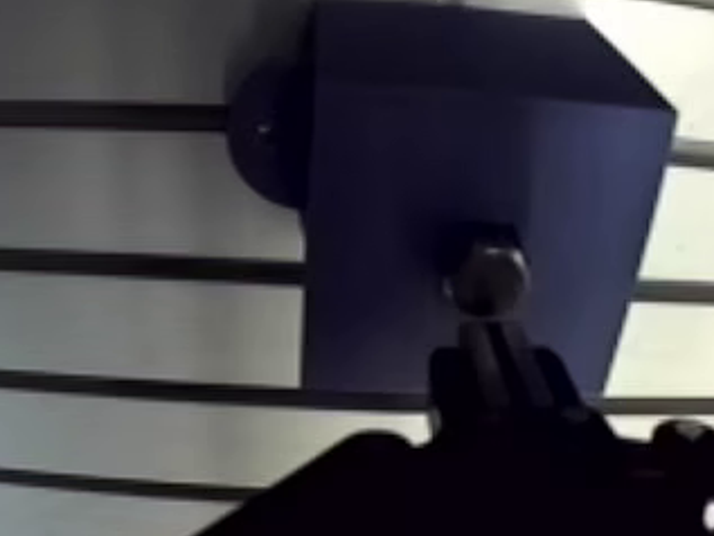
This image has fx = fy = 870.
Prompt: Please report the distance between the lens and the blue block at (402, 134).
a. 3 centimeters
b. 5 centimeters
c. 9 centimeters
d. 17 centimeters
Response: d

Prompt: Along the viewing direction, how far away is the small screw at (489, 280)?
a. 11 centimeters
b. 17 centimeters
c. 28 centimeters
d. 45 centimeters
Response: b

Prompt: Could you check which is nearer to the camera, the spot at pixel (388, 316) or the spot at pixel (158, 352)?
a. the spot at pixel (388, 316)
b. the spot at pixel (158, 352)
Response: a

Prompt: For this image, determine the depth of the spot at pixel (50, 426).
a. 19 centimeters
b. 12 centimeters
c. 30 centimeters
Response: c

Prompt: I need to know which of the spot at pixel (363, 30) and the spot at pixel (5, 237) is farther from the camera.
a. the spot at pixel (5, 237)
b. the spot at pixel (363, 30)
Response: a

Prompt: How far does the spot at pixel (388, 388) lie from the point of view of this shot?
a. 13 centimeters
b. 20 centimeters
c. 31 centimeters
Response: b

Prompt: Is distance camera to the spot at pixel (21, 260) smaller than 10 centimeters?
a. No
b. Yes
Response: a

